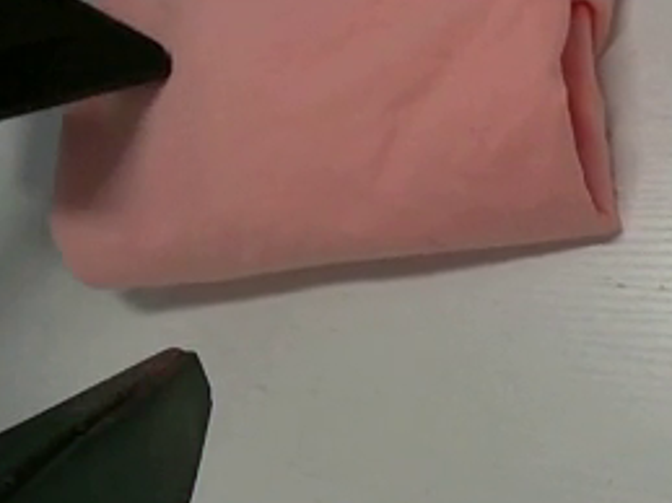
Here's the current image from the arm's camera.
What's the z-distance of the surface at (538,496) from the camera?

31.2 centimeters

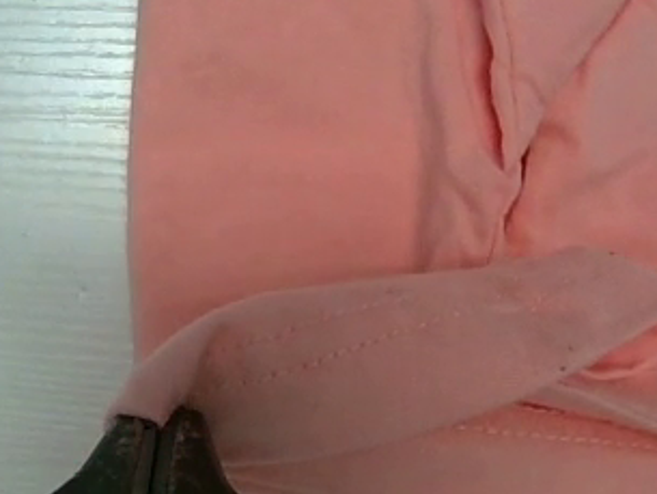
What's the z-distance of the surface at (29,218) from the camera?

22.8 centimeters

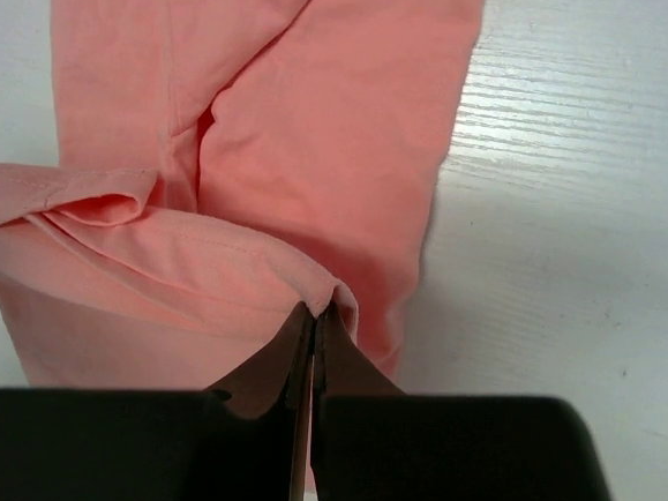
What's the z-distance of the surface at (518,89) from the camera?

19.8 centimeters

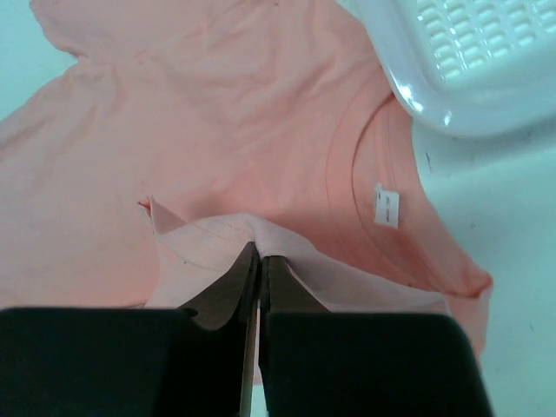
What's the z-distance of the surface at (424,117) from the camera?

15.4 centimeters

